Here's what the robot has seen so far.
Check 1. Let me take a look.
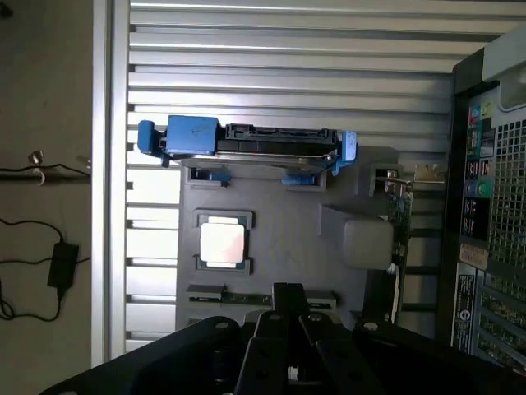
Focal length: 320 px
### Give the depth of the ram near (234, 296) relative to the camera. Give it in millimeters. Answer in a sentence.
In this image, the depth of the ram near (234, 296) is roughly 327 millimetres.

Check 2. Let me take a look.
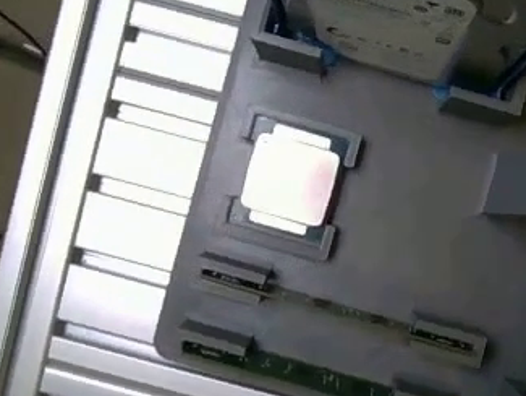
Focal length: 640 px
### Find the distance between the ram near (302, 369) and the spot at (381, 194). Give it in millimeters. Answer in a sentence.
The vector from the ram near (302, 369) to the spot at (381, 194) has a length of 98 millimetres.

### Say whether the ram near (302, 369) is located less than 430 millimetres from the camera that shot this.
yes

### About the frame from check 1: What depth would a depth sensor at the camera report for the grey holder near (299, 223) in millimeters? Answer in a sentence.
The grey holder near (299, 223) sits 325 millimetres from the camera.

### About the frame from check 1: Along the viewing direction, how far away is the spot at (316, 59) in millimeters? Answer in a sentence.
Looking through the camera, the spot at (316, 59) is about 327 millimetres away.

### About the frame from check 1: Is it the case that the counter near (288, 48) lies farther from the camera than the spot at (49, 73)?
no

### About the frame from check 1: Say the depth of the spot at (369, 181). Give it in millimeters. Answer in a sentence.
The camera sees the spot at (369, 181) at a depth of 292 millimetres.

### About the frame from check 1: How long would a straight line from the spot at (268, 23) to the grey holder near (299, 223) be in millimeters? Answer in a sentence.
Measured point to point, the spot at (268, 23) and the grey holder near (299, 223) are 206 millimetres apart.

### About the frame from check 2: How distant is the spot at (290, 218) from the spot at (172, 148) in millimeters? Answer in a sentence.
Measured in 3D, the distance from the spot at (172, 148) to the spot at (290, 218) is 76 millimetres.

